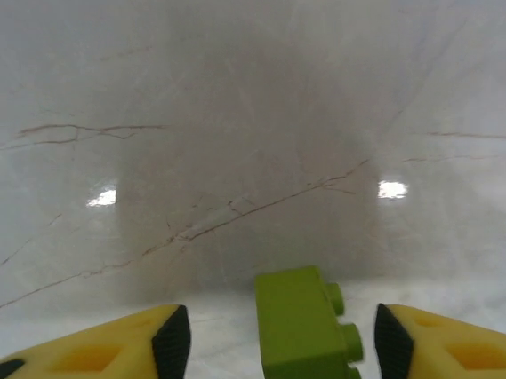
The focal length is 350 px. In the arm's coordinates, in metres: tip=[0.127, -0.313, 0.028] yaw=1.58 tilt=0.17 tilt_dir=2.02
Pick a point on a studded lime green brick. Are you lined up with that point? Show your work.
Studded lime green brick: pixel (307, 350)
Where the gripper would land: (282, 322)
Gap right in the picture ≈ 0.003 m
Gap up in the picture ≈ 0.006 m, ignoring height (the point only appears below the landing spot because of the viewpoint)
Picture right, in the arm's axes = (cos(yaw), sin(yaw)) = (cos(1.58), sin(1.58)) = (-0.009, 1.000)
Picture up, in the arm's axes = (-sin(yaw), cos(yaw)) = (-1.000, -0.009)
Move = gap right × picture right + gap up × picture up = 0.003 × (-0.009, 1.000) + 0.006 × (-1.000, -0.009) = (-0.006, 0.003) m
New position = tip + move = (0.127, -0.313) + (-0.006, 0.003) = (0.121, -0.310) m
Length of the move = √((-0.006)² + 0.003²) = 0.007 m
Lined up (within 0.02 m)? 0.007 < 0.02, so yes
